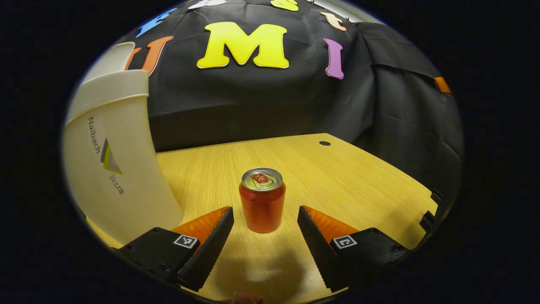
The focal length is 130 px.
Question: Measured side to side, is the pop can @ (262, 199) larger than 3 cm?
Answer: Yep.

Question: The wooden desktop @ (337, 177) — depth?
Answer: ~13.0 in.

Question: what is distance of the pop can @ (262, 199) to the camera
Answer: ~5.9 in.

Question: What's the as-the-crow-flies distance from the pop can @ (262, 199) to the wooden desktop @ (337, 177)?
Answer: ~10.4 in.

